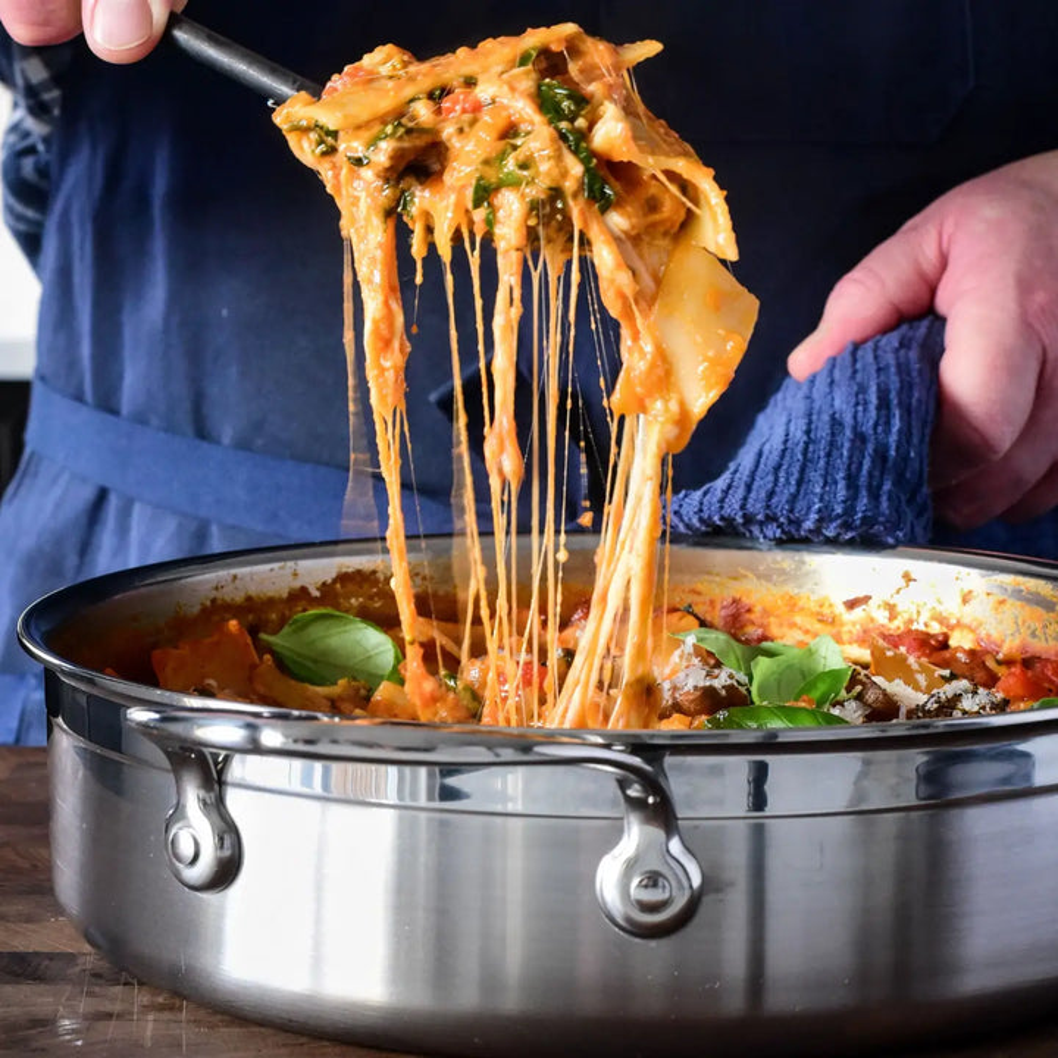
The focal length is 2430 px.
real length of the pan side handle (cm)?

13.5

which one is more distant the green basil sprig at 781,667 or the pan side handle

green basil sprig

